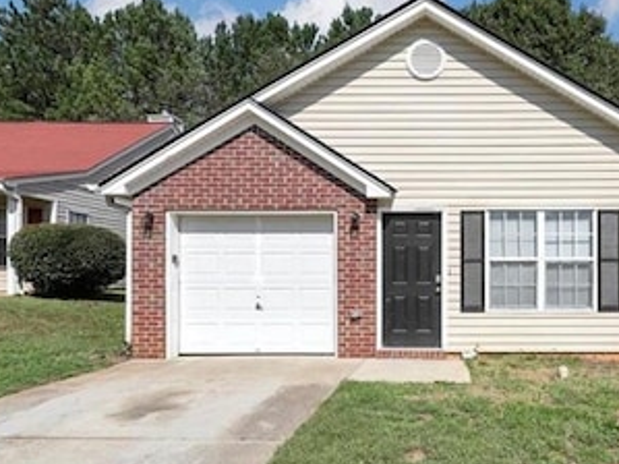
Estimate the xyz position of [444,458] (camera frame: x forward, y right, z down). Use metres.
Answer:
(5.58, 0.99, 1.68)

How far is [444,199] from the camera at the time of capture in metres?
11.1

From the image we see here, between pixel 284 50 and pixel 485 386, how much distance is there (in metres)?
34.6

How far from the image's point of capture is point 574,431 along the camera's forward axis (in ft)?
20.8

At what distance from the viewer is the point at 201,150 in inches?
439

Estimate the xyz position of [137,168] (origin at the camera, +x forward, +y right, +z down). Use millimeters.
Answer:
(11144, -2313, -868)

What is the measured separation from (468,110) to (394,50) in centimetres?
143

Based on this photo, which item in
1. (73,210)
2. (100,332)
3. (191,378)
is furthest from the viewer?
(73,210)

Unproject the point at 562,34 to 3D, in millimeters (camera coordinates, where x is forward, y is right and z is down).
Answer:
(34444, 11701, -9226)

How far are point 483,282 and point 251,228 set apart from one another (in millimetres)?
3426

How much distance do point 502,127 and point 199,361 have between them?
543 cm

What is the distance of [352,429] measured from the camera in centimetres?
654

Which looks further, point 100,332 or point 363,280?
point 100,332

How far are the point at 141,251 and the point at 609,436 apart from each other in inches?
280

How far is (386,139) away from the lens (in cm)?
1138

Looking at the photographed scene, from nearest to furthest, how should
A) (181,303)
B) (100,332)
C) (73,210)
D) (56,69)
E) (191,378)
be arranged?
(191,378) → (181,303) → (100,332) → (73,210) → (56,69)

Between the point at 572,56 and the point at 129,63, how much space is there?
21812 millimetres

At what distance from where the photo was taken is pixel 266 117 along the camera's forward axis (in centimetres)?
1083

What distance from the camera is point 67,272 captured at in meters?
18.3

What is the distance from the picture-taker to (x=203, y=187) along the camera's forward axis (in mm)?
11127

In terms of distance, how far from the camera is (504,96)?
11.0 metres

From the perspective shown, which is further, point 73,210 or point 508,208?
point 73,210

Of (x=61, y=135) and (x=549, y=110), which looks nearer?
(x=549, y=110)
